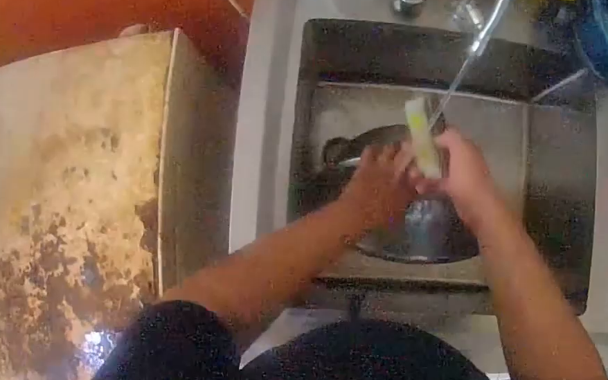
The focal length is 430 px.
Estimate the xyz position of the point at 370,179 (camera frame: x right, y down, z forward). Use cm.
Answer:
(8.7, -1.5, 55.9)

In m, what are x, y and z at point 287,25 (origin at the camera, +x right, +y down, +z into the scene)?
(-0.031, -0.248, 0.606)

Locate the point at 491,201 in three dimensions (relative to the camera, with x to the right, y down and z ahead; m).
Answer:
(0.199, 0.009, 0.423)

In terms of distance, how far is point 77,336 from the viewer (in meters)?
0.568

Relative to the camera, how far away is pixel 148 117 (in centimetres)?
59.1

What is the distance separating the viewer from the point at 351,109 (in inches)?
33.10

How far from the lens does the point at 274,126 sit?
60.3cm

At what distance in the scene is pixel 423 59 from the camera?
2.276 feet

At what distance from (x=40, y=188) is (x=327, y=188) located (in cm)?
53.4

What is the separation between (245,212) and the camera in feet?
1.926

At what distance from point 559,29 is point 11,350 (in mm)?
1062

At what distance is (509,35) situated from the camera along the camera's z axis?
0.647 m

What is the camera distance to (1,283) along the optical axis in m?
0.569

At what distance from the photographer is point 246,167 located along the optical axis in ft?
1.954
